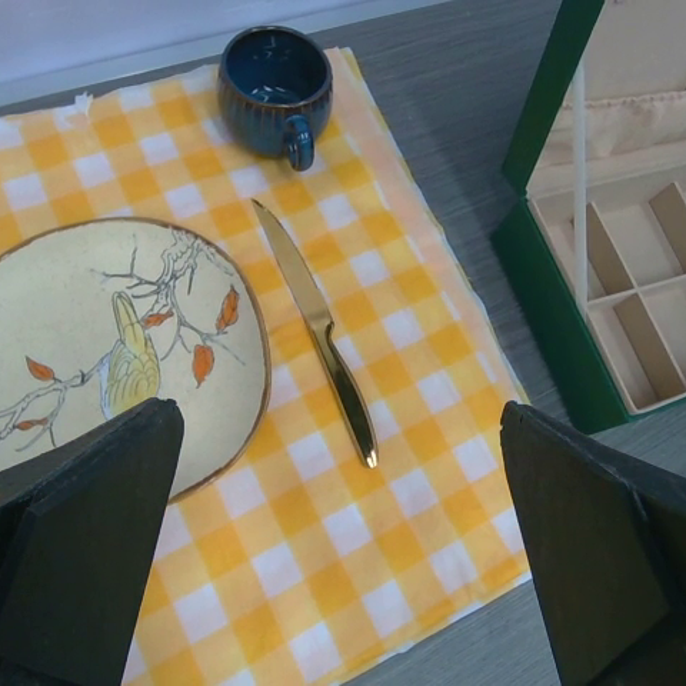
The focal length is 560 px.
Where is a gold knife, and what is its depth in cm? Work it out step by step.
Position in the image: (319, 322)
Endpoints: (272, 213), (376, 460)
Size in pixels = √((376 - 272)² + (460 - 213)²) = 268 px
Actual size ≈ 19.7 cm
Depth = focal length · actual size / size in pixels = 560 · 19.7 / 268 = 41.2 cm
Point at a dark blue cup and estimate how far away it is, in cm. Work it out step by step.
Position in the image: (275, 72)
Endpoints: (253, 150), (295, 31)
Size in pixels = √((295 - 253)² + (150 - 31)²) = 126 px
Actual size ≈ 9.1 cm
Depth = focal length · actual size / size in pixels = 560 · 9.1 / 126 = 40.4 cm
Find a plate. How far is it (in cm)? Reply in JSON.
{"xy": [103, 315], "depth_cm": 36.9}
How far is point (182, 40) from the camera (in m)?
0.481
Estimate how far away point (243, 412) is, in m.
0.354
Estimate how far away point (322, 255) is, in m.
0.416
